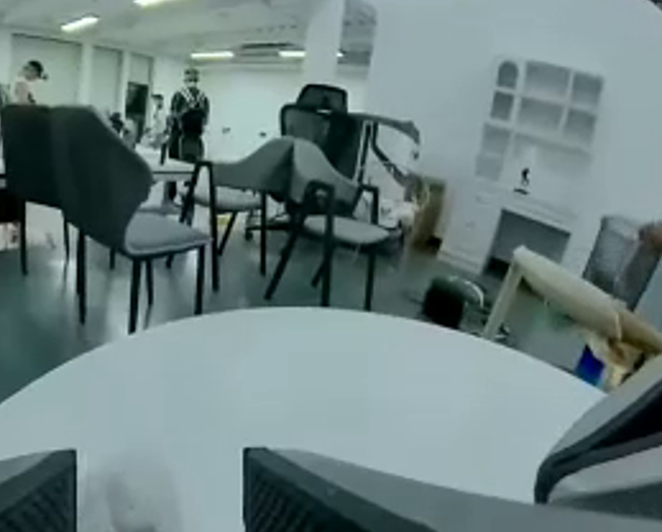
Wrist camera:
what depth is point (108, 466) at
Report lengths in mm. 136 millimetres.
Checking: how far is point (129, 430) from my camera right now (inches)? 6.2 inches.
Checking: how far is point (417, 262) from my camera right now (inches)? 137.6 inches.
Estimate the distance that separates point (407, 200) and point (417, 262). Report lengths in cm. 52.1 centimetres.
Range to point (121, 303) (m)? 1.529 metres.
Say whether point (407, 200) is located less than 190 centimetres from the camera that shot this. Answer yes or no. No.
